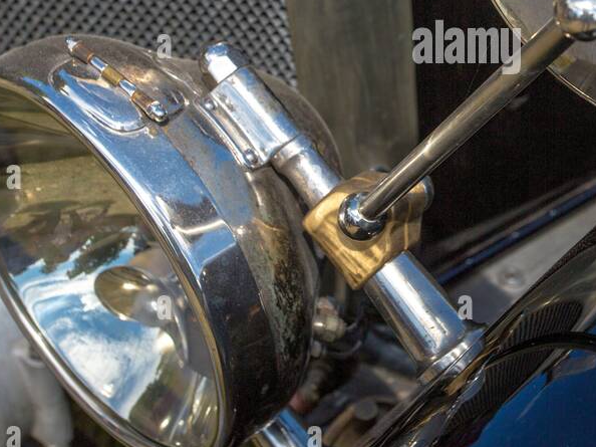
[request] Along the viewing direction, how far away is the chrome support rod at (556, 34)? Give it in cm.
[reply] Approximately 74.1 centimetres.
[request] Taking depth into account, what's the distance between the chrome support rod at (556, 34) and the metal bracket at (373, 245)? Give it in cm.
[reply] Approximately 14.9 centimetres.
[request] Estimate the distance between the camera and the spot at pixel (454, 270). Give it in cm.
[reply] Approximately 118.2 centimetres.
[request] Report the depth value at the chrome headlamp. Give it in cm.
[reply] Approximately 90.2 centimetres.
[request] Which has the lower depth value, the spot at pixel (247, 29) or the metal bracket at (373, 245)?
[reply] The metal bracket at (373, 245).
[request] what depth is the spot at pixel (286, 355) at
Give it in cm.
[reply] Approximately 84.6 centimetres.
